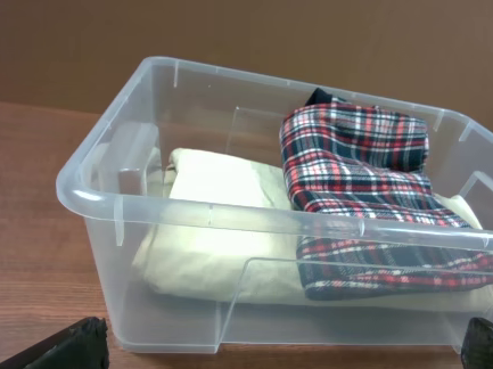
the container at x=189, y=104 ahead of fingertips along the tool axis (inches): 13.0
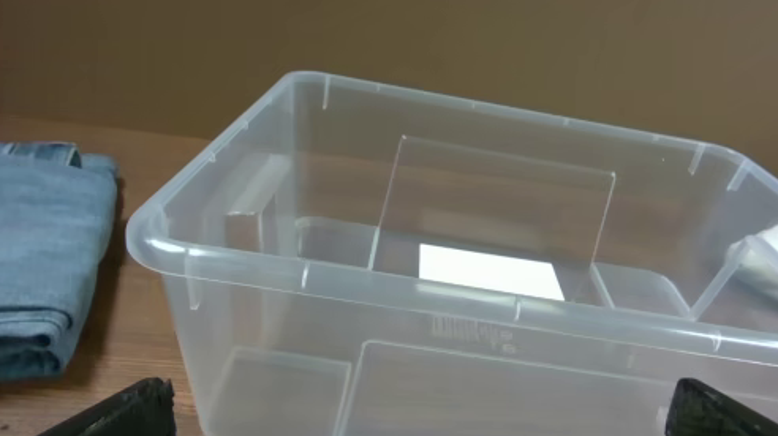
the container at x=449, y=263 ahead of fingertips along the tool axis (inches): 12.2
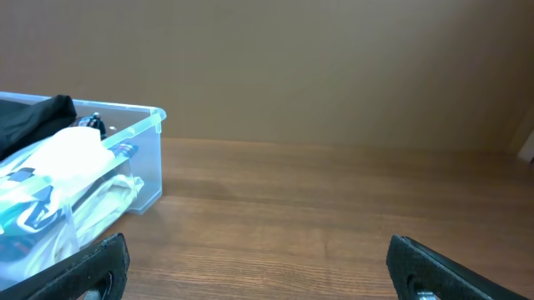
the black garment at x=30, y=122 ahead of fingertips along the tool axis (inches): 10.1
